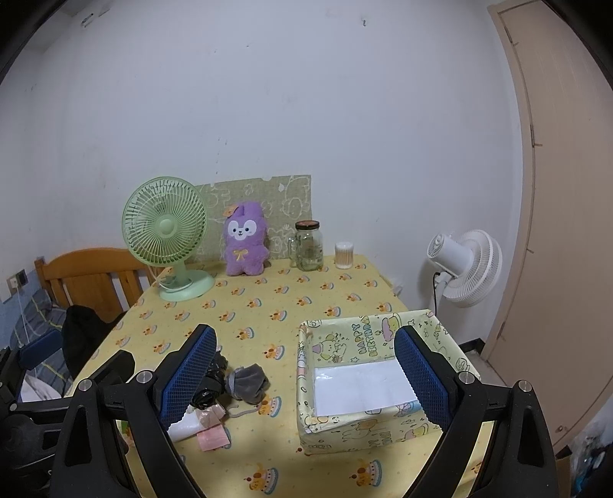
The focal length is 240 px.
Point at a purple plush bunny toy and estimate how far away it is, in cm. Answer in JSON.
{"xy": [245, 229], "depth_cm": 68.0}
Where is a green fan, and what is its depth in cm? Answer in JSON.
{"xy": [164, 213], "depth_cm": 45.3}
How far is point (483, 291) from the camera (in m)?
0.585
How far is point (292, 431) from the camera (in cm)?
24.7
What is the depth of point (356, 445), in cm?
19.8
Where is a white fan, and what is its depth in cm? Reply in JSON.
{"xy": [469, 261], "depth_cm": 65.6}
